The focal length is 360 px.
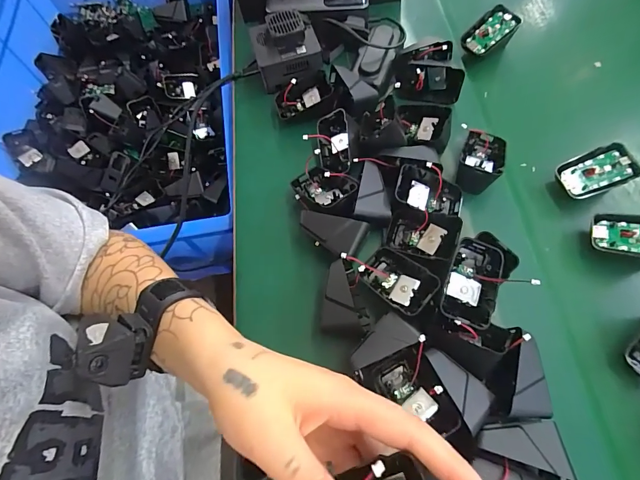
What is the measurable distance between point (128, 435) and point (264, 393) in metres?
0.20

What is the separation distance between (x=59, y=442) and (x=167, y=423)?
137 millimetres

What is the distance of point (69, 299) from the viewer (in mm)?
304

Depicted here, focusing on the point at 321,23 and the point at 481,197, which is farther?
the point at 321,23

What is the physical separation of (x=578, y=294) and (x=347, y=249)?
23.3 centimetres

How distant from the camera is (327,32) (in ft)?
1.49

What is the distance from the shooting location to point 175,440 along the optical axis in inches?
13.72

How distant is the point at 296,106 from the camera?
430 millimetres

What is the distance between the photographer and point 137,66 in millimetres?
681

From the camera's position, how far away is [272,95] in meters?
0.46

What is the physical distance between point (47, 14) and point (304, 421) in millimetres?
923

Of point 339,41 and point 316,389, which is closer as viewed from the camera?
point 316,389

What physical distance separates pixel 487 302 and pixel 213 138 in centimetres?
49.3

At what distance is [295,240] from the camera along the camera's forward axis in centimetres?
37.4

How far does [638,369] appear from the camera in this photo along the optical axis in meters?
0.31

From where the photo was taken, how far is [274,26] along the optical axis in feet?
1.40

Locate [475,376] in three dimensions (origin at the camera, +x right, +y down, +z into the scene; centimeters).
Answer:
(12.5, 10.9, 28.8)

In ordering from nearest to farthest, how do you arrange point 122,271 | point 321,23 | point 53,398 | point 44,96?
point 53,398
point 122,271
point 321,23
point 44,96

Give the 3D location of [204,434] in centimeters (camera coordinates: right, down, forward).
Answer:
(-11.2, 19.1, 36.8)

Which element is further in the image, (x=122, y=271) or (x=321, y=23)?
(x=321, y=23)

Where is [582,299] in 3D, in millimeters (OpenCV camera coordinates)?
(256, 58, 345)

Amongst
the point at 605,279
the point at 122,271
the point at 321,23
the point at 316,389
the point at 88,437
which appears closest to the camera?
the point at 316,389

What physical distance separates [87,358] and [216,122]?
0.49 m
